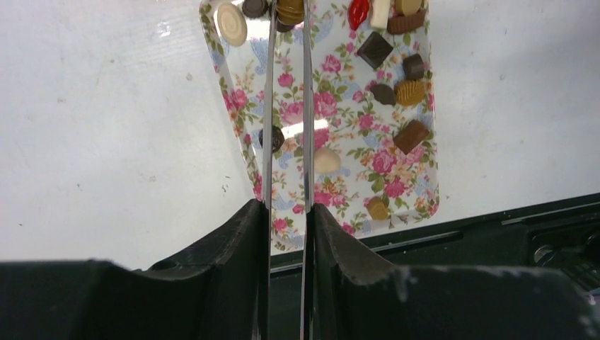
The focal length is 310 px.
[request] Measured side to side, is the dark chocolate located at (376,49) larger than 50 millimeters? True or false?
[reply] false
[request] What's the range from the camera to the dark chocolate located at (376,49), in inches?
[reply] 12
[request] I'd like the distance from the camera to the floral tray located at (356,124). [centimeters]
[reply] 34
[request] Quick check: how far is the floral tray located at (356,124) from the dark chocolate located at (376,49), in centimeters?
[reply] 8
